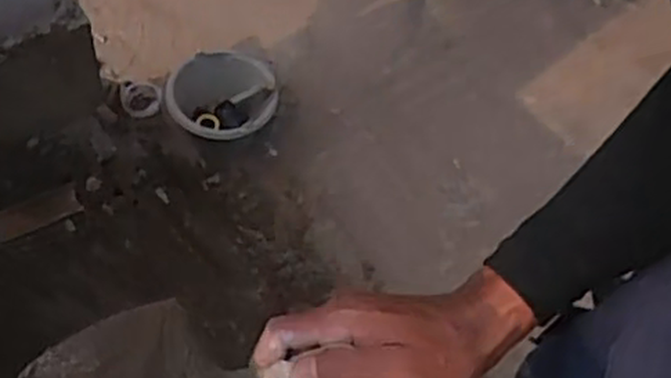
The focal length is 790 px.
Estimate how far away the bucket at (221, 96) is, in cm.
179.3
